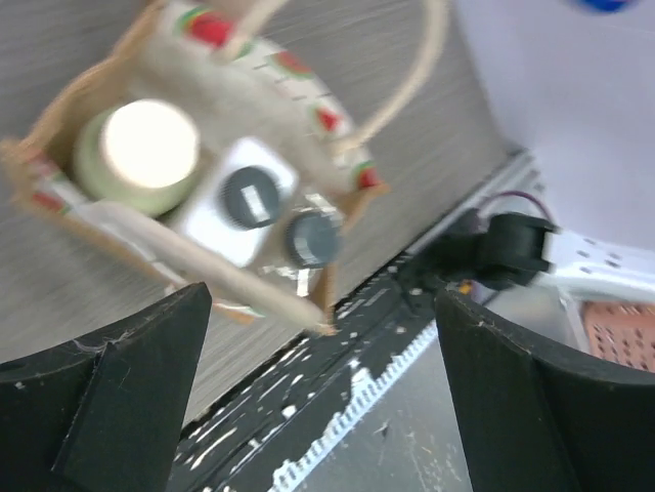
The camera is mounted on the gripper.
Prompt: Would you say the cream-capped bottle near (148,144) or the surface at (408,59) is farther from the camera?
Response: the surface at (408,59)

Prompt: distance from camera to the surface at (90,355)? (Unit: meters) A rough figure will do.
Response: roughly 0.08 m

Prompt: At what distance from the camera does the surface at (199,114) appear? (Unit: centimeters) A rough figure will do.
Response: roughly 35 cm

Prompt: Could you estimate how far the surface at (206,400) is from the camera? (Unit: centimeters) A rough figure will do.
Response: roughly 38 cm

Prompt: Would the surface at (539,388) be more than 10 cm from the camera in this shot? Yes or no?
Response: no

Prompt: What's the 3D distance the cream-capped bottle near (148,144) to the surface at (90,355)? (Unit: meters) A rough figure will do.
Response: roughly 0.16 m

